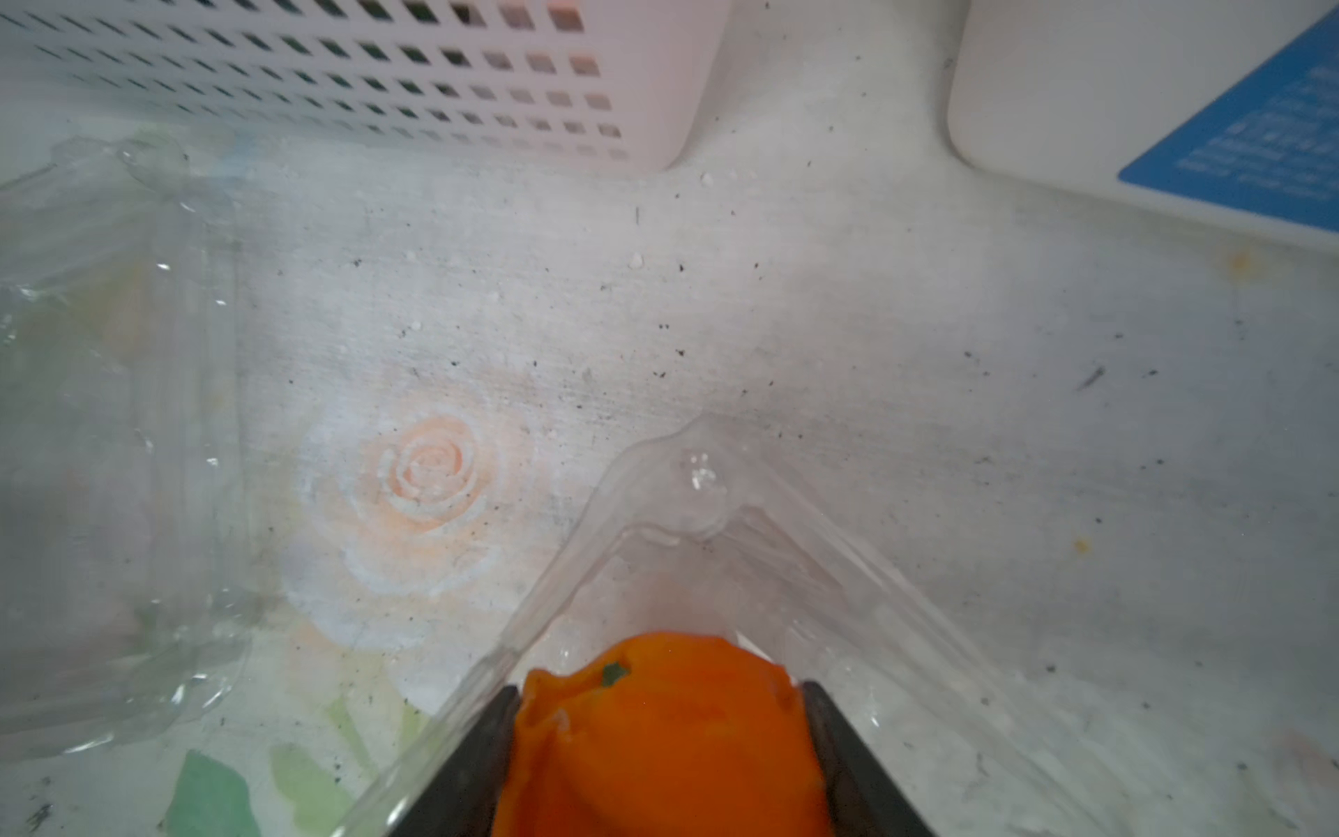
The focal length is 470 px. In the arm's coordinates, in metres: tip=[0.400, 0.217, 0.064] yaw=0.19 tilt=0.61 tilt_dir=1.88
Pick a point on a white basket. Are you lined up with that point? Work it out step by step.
White basket: pixel (574, 82)
Going straight down, the gripper lands at: (676, 629)
Gap right in the picture: about -0.024 m
Gap up in the picture: about 0.143 m
Picture right, in the arm's axes = (cos(yaw), sin(yaw)) = (cos(0.19), sin(0.19)) = (0.982, 0.189)
Picture up, in the arm's axes = (-sin(yaw), cos(yaw)) = (-0.189, 0.982)
Move = gap right * picture right + gap up * picture up = -0.024 * (0.982, 0.189) + 0.143 * (-0.189, 0.982) = (-0.051, 0.136) m
Target = tip + move = (0.400, 0.217) + (-0.051, 0.136) = (0.349, 0.353) m
Distance to move = sqrt((-0.051)^2 + 0.136^2) = 0.145 m
Lined up (within 0.02 m)? 0.145 >= 0.02, so no
